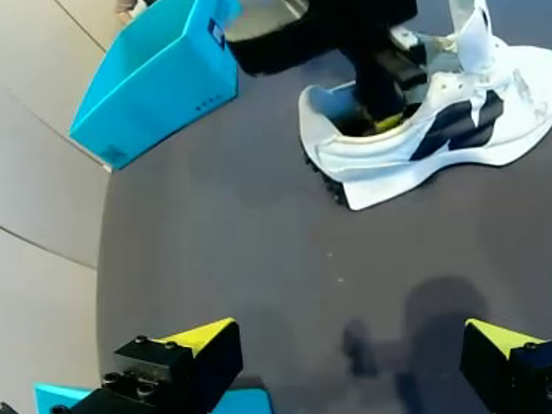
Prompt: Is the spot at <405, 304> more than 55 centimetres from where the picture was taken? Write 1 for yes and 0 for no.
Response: 0

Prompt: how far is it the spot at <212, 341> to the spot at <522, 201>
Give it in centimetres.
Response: Approx. 27.9 centimetres.

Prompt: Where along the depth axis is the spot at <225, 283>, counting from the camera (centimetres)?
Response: Approx. 34.9 centimetres.

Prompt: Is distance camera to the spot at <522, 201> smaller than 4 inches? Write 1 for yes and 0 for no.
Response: 0

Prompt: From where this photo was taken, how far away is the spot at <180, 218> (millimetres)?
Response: Approx. 430 millimetres.

